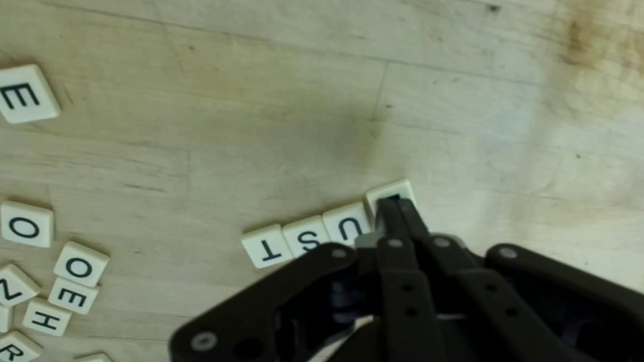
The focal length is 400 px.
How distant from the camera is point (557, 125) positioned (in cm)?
15.9

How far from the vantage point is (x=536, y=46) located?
14.4cm

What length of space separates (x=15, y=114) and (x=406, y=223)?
0.475 ft

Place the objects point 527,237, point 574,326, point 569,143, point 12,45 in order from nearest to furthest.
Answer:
1. point 574,326
2. point 12,45
3. point 569,143
4. point 527,237

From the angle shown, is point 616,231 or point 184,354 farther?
point 616,231

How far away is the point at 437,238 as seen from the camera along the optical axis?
5.10 inches

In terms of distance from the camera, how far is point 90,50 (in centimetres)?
13.8

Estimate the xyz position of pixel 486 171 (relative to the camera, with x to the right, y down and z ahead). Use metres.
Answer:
(0.069, -0.004, 0.168)

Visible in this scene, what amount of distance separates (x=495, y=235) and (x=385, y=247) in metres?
0.09

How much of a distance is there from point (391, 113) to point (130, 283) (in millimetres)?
144

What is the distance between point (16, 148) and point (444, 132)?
0.546ft

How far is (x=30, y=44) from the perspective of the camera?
5.36 inches

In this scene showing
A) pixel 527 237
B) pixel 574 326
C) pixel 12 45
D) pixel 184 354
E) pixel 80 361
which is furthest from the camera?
pixel 80 361

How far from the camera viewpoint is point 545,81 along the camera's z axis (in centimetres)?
15.0

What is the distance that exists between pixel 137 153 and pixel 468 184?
5.36 inches

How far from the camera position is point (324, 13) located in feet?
0.44

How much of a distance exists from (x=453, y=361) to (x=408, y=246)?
0.05m

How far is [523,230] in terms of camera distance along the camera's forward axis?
185 mm

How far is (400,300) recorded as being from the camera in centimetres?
9.2

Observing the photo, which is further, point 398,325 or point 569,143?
point 569,143

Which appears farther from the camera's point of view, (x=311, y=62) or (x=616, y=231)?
(x=616, y=231)

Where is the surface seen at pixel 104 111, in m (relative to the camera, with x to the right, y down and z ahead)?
(-0.081, -0.026, 0.149)

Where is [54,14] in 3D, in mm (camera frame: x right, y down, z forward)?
(-88, -55, 132)
